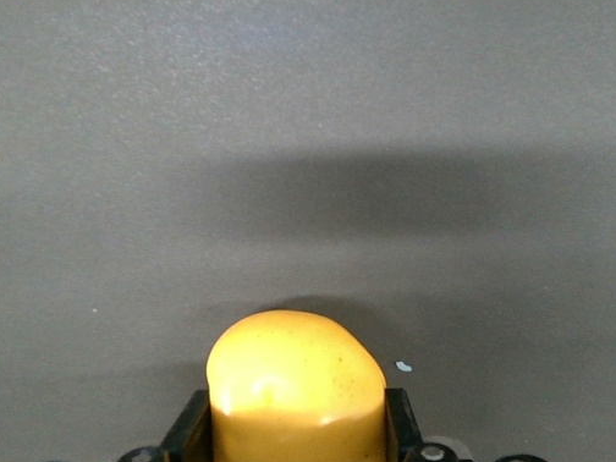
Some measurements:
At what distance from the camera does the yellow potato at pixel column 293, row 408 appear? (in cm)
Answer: Approximately 13.4 centimeters
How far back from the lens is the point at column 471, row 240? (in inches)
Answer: Approximately 6.6 inches
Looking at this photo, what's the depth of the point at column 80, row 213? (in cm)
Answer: Approximately 16.8 centimeters
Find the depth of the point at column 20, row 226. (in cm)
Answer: Approximately 17.0 centimeters
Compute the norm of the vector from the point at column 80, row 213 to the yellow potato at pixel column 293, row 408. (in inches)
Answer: Approximately 3.9 inches
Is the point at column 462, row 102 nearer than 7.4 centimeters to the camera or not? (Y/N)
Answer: N
